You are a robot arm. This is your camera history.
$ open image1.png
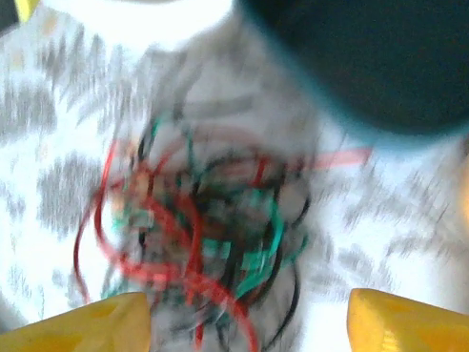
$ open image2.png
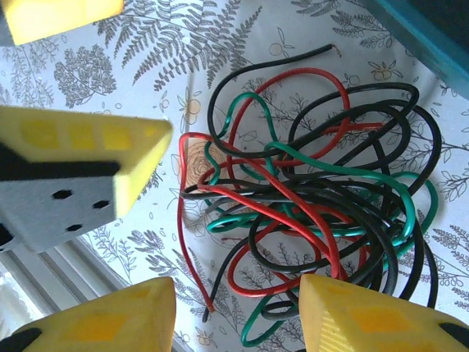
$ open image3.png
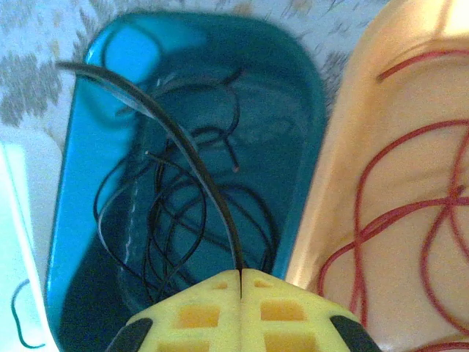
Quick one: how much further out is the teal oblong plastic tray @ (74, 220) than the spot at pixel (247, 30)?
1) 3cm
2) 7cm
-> 2)
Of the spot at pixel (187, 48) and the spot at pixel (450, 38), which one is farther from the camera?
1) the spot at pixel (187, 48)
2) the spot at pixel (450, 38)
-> 1)
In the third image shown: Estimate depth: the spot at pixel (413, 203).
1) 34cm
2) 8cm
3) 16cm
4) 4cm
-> 3)
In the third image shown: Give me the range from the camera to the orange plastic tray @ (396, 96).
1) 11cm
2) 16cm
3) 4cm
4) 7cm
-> 2)
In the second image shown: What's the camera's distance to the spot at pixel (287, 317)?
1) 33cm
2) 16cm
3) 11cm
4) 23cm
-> 2)
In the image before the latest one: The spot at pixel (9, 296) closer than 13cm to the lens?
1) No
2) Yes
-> 1)
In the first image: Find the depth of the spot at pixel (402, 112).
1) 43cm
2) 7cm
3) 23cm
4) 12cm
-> 3)
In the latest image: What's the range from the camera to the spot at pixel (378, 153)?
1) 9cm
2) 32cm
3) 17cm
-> 3)
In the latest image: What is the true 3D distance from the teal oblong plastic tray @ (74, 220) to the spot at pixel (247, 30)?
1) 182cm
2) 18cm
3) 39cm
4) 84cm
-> 2)
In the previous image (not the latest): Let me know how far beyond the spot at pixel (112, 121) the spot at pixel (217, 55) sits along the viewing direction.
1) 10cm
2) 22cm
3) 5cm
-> 1)
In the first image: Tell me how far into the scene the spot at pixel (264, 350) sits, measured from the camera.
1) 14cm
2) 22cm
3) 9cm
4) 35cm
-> 2)
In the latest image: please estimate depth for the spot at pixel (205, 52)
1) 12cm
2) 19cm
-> 2)
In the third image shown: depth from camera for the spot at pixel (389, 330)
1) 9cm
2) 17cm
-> 2)
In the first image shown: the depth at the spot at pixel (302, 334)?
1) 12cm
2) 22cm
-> 2)
